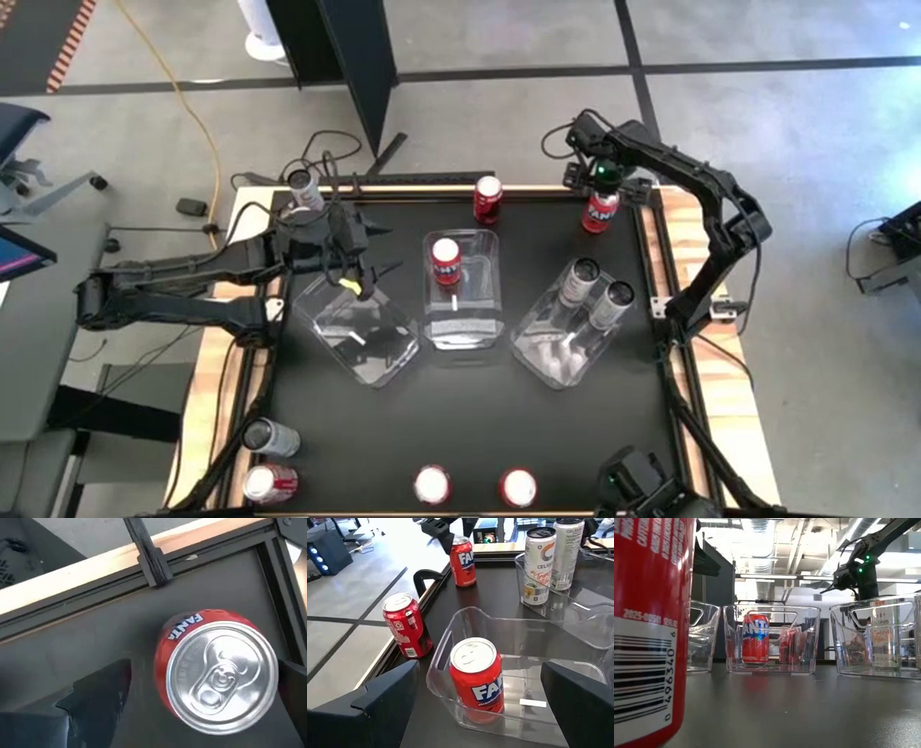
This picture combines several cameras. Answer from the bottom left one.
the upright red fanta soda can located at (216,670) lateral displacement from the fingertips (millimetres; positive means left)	-4
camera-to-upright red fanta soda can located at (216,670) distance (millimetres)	95
